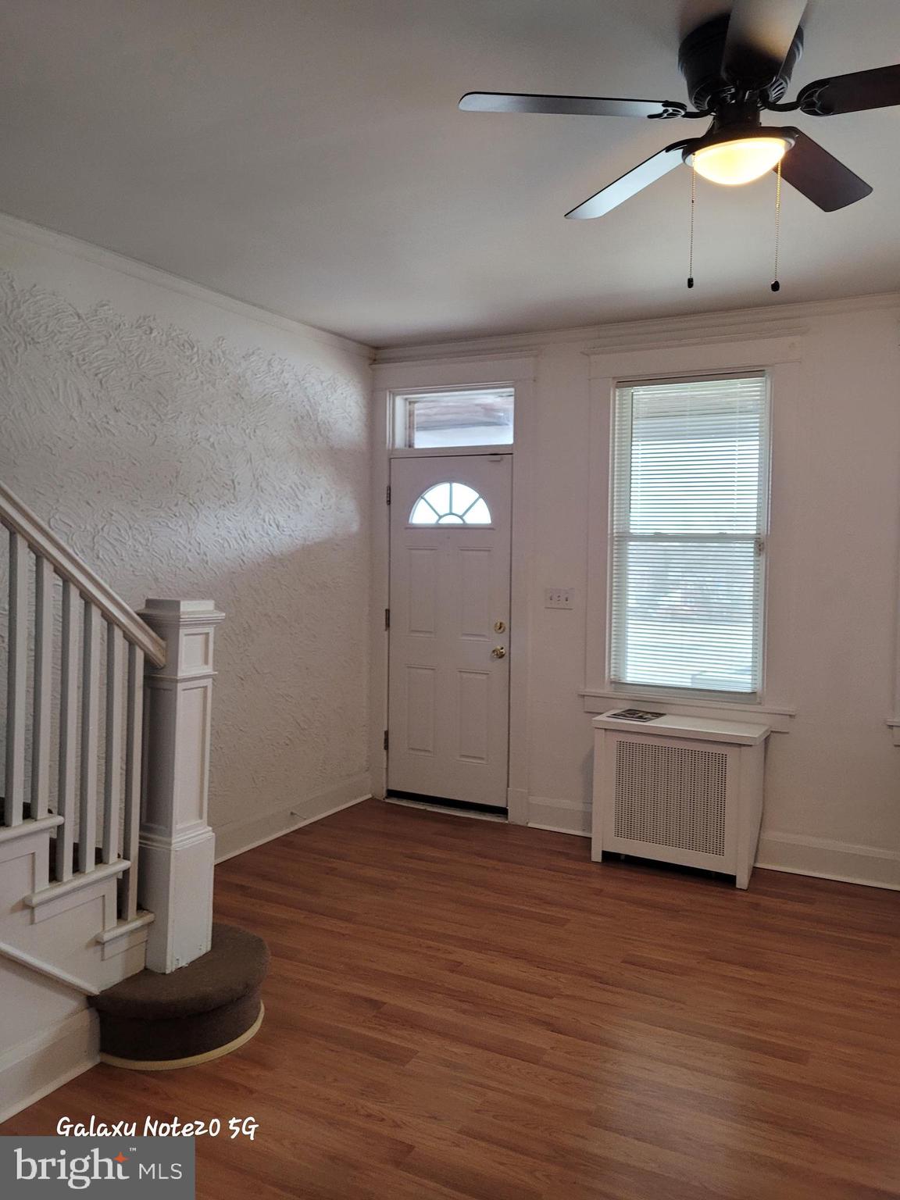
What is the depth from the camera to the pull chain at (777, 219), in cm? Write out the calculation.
Opposite edges: (777, 164), (775, 294)
Actual size across the line of sight ≈ 30.9 cm
Size in the image = √((777 − 775)² + (294 − 164)²) = 130 px
Focal length ≈ 900 px
Depth = focal length × actual size ÷ size in the image = 900 × 30.9 ÷ 130 = 213.9 cm
